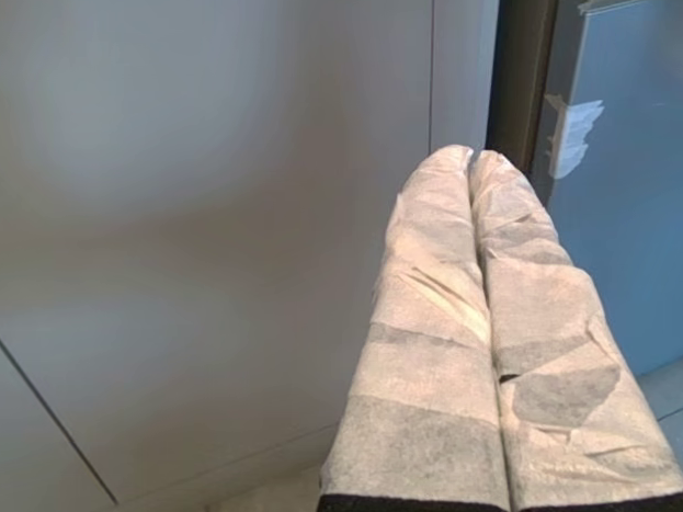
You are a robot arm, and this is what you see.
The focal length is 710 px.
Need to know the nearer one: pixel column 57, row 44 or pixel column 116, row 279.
pixel column 57, row 44
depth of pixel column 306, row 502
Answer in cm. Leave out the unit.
113.5
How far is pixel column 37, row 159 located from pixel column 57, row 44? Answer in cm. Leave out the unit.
10.0
